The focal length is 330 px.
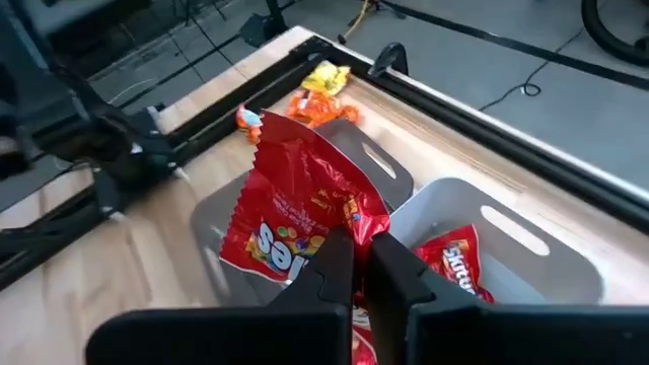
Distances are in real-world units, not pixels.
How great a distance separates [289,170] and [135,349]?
0.276ft

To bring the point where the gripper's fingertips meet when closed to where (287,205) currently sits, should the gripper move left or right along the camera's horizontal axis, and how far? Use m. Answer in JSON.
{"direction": "left", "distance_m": 0.026}

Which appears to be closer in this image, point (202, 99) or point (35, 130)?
point (35, 130)

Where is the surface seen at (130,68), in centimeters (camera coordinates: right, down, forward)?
(-176.4, -100.9, 287.6)

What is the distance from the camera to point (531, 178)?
0.35 m

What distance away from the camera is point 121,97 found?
8.546ft

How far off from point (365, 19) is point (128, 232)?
234.7cm

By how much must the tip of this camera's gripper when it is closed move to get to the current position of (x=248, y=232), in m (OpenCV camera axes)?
(-0.043, 0.001, 0.022)

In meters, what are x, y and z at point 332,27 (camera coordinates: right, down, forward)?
(0.009, -1.141, 2.416)

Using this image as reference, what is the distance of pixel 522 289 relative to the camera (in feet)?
0.92

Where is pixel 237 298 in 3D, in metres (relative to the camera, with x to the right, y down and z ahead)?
(-0.098, 0.121, 0.346)

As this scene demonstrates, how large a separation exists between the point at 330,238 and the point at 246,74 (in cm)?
59.5

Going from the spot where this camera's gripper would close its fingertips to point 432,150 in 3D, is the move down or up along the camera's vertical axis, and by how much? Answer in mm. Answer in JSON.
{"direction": "up", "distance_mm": 58}

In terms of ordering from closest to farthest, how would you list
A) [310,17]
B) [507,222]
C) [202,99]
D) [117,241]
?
[507,222] < [117,241] < [202,99] < [310,17]

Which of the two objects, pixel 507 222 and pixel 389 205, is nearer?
pixel 507 222

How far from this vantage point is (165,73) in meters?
2.65

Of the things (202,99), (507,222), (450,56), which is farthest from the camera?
(450,56)

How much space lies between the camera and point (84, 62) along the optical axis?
281.8 centimetres

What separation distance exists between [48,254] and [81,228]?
55 millimetres

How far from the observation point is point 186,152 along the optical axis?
511 millimetres

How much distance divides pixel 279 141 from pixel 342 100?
40.5 centimetres

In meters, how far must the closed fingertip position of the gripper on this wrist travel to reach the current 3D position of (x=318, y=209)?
0.02

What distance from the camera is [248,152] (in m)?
0.49

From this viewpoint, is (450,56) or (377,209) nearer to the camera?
(377,209)

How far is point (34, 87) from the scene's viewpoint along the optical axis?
0.37 metres

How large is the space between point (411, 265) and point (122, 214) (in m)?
0.52

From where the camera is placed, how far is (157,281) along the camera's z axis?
39.4 centimetres
